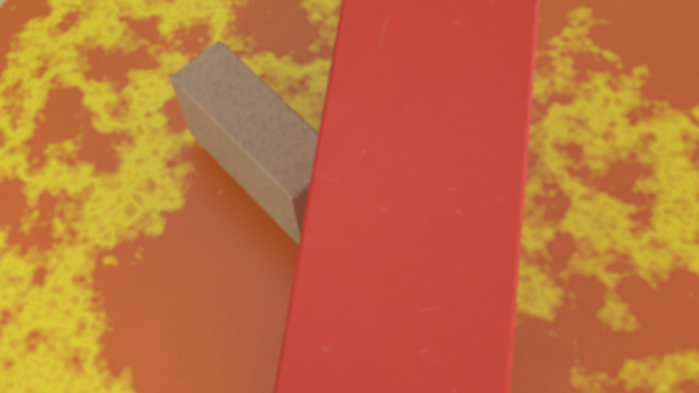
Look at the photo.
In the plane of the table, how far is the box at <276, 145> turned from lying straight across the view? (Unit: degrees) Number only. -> 48
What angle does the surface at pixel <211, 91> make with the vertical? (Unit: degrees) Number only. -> 90
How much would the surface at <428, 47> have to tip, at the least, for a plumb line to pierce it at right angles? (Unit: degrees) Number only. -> 0
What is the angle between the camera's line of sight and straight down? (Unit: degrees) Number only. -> 28
